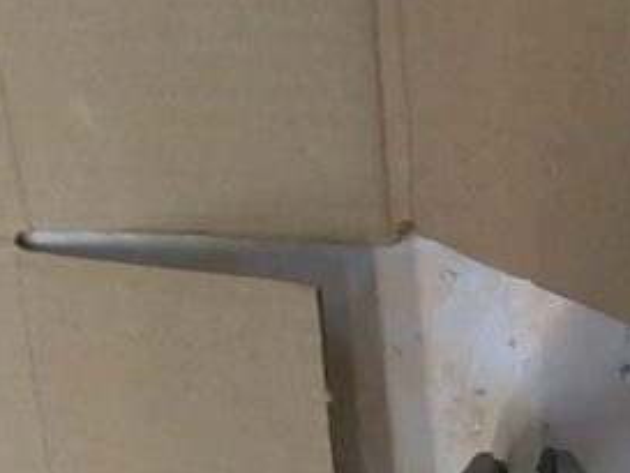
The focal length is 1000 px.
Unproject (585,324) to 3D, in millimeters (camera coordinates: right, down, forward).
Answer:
(38, 12, 136)

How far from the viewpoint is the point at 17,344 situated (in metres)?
0.18

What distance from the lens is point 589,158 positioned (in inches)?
4.68

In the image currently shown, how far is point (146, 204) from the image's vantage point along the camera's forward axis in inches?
6.32

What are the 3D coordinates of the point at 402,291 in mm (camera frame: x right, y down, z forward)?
(13, 8, 147)

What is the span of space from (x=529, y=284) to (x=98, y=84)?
0.07 m

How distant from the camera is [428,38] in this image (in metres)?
0.13

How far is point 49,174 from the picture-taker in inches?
6.56

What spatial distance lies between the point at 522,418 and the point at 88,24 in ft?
0.28

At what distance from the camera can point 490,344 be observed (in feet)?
0.47

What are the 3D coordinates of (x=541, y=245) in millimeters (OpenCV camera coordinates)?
(29, 1, 127)

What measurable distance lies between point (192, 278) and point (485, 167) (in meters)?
0.05

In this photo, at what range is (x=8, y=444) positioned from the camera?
185 mm

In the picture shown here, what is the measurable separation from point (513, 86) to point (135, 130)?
6.0 centimetres

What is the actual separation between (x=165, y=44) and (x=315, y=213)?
31mm

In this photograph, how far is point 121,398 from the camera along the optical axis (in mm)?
171

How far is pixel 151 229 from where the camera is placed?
162 mm
